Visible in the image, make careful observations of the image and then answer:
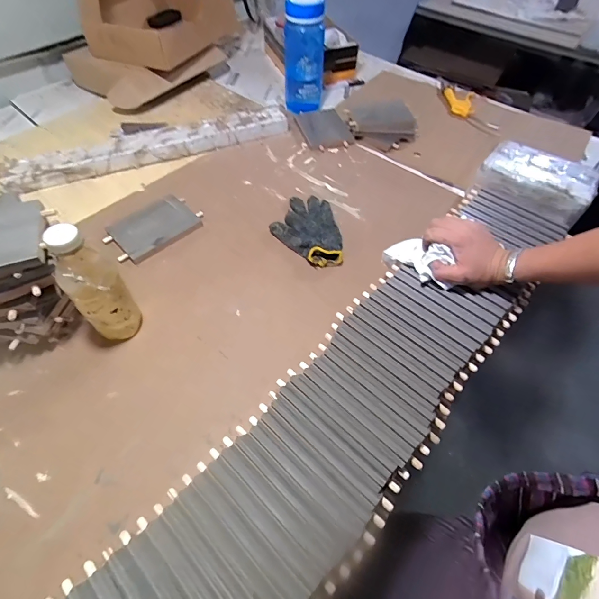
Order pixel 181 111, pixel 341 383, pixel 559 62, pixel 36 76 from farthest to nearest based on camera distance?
1. pixel 559 62
2. pixel 36 76
3. pixel 181 111
4. pixel 341 383

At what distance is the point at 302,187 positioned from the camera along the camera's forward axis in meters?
0.816

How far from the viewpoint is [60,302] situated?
0.532m

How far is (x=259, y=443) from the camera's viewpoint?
40.3 cm

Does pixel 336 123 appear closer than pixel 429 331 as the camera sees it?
No

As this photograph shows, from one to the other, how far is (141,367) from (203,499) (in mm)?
256

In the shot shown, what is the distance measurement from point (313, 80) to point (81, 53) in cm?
67.4

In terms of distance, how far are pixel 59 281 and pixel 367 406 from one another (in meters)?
0.425

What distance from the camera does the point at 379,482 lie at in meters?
0.378

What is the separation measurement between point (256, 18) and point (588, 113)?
177.3cm

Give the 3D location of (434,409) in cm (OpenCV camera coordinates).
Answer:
(16.0, 13.0, 42.4)

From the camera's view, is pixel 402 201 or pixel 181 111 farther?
pixel 181 111

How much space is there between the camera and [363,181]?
845 millimetres

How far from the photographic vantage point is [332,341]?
0.474 m

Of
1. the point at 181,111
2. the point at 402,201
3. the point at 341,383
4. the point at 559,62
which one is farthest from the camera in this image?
the point at 559,62

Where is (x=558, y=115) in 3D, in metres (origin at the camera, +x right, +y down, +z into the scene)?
(1.421, -1.012, 1.965)

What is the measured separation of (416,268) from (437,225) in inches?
2.71

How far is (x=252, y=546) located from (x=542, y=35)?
218.9cm

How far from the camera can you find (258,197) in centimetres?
80.7

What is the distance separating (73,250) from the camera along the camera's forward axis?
43.8cm

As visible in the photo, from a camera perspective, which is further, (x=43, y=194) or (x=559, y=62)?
(x=559, y=62)

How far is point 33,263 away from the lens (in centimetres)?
45.9

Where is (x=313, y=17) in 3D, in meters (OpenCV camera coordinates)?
(0.033, -0.693, 0.879)
